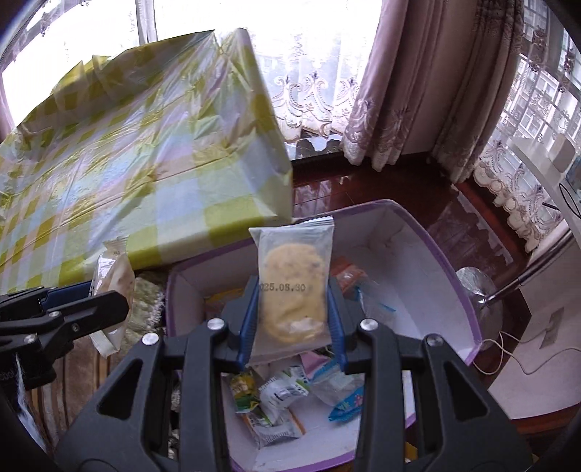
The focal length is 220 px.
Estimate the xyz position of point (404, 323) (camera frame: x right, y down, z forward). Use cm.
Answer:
(17.4, 15.2, 29.7)

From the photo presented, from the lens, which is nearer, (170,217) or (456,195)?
(170,217)

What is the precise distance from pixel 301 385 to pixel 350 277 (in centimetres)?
15.4

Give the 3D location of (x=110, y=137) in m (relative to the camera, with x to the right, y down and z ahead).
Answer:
(-0.396, -0.195, 0.334)

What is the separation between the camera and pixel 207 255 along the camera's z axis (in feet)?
0.744

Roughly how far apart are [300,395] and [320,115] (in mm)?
1171

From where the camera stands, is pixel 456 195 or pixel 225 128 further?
pixel 456 195

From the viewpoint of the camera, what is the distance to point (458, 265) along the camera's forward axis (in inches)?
39.20

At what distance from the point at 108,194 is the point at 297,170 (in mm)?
1047

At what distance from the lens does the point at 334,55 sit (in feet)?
2.612

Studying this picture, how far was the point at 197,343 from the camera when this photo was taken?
0.066 metres

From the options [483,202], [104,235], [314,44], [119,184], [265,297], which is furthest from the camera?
[483,202]

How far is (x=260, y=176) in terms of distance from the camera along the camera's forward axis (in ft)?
0.809

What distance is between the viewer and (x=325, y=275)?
0.112m

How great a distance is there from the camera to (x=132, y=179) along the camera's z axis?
9.96 inches

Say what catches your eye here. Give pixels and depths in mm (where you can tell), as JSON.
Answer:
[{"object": "clear cookie packet", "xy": [292, 287]}, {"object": "green checked cloth", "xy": [145, 153], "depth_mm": 288}]

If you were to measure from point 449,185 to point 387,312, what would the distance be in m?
1.586

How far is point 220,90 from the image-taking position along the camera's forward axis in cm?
30.1
